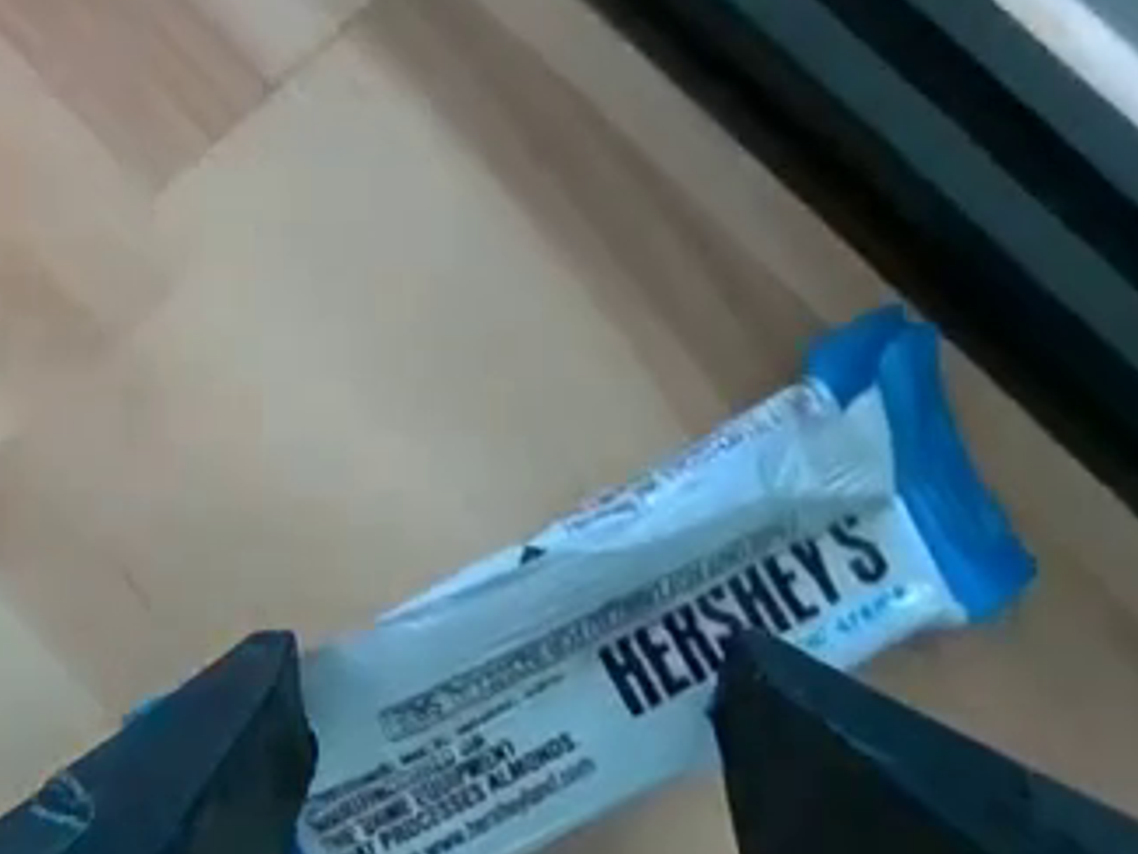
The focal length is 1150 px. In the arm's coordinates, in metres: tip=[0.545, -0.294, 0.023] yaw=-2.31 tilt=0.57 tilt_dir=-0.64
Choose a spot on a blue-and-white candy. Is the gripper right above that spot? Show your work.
Blue-and-white candy: pixel (625, 663)
Spot straight below the gripper: (535, 690)
Gap right in the picture ≈ 0.009 m
Gap up in the picture ≈ 0.002 m
Picture right, in the arm's axes = (cos(yaw), sin(yaw)) = (cos(-2.31), sin(-2.31)) = (-0.674, -0.739)
Picture up, in the arm's axes = (-sin(yaw), cos(yaw)) = (0.739, -0.674)
Move = gap right × picture right + gap up × picture up = 0.009 × (-0.674, -0.739) + 0.002 × (0.739, -0.674) = (-0.005, -0.008) m
Goal = tip + move = (0.545, -0.294) + (-0.005, -0.008) = (0.540, -0.302) m
Length of the move = √((-0.005)² + (-0.008)²) = 0.009 m
Lined up (within 0.02 m)? 0.009 < 0.02, so yes
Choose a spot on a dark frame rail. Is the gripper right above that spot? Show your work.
Dark frame rail: pixel (1132, 264)
Spot straight below the gripper: (535, 690)
Gap right in the picture ≈ 0.059 m
Gap up in the picture ≈ 0.040 m
Picture right, in the arm's axes = (cos(yaw), sin(yaw)) = (cos(-2.31), sin(-2.31)) = (-0.674, -0.739)
Picture up, in the arm's axes = (-sin(yaw), cos(yaw)) = (0.739, -0.674)
Move = gap right × picture right + gap up × picture up = 0.059 × (-0.674, -0.739) + 0.040 × (0.739, -0.674) = (-0.010, -0.071) m
Goal = tip + move = (0.545, -0.294) + (-0.010, -0.071) = (0.535, -0.365) m
Length of the move = √((-0.010)² + (-0.071)²) = 0.072 m
Lined up (within 0.02 m)? 0.072 ≥ 0.02, so no
